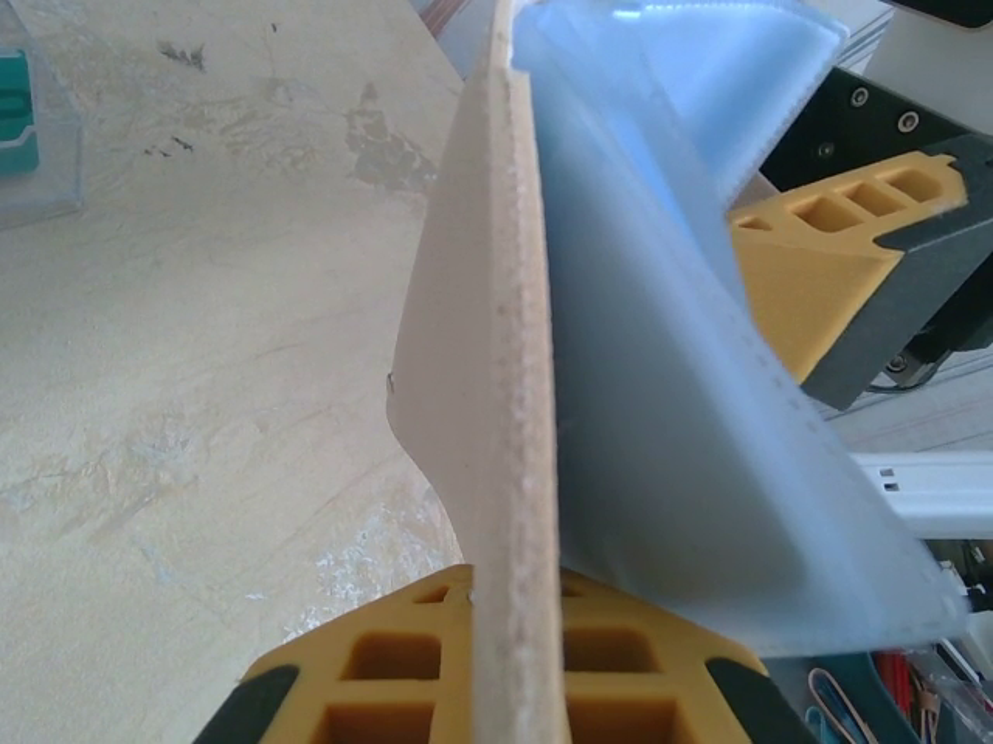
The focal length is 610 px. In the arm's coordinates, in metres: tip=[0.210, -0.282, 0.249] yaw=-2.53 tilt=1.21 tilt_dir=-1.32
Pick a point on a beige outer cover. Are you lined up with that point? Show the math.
Beige outer cover: pixel (494, 456)
Spot straight below the gripper: (82, 700)
Gap right in the image: about -0.029 m (measured parallel to the ground, though from here the point appears right of the landing spot)
Gap up in the image: about 0.002 m
Image right, in the arm's axes = (cos(yaw), sin(yaw)) = (cos(-2.53), sin(-2.53)) = (-0.819, -0.574)
Image up, in the arm's axes = (-sin(yaw), cos(yaw)) = (0.574, -0.819)
Move = gap right * image right + gap up * image up = -0.029 * (-0.819, -0.574) + 0.002 * (0.574, -0.819) = (0.025, 0.015) m
New position = tip + move = (0.210, -0.282) + (0.025, 0.015) = (0.235, -0.267) m
Length of the move = sqrt(0.025^2 + 0.015^2) = 0.029 m
Lined up (within 0.02 m)? 0.029 >= 0.02, so no
